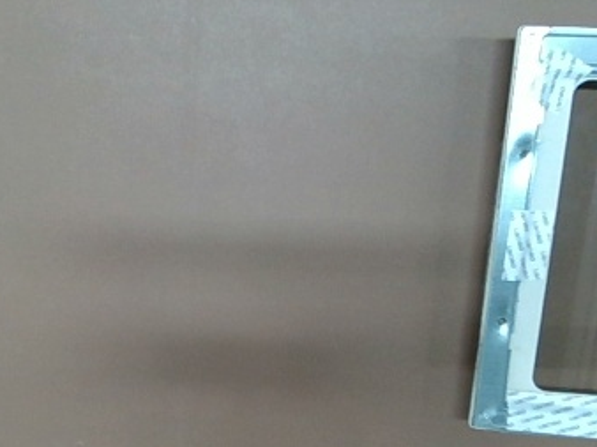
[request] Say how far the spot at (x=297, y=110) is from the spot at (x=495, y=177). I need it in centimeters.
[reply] Roughly 15.7 cm in a straight line.
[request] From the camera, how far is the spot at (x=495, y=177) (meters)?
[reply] 0.533 m, roughly.
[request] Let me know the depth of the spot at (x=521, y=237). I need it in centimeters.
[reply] I'd estimate 50.2 cm.
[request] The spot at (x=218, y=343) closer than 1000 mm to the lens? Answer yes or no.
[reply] yes
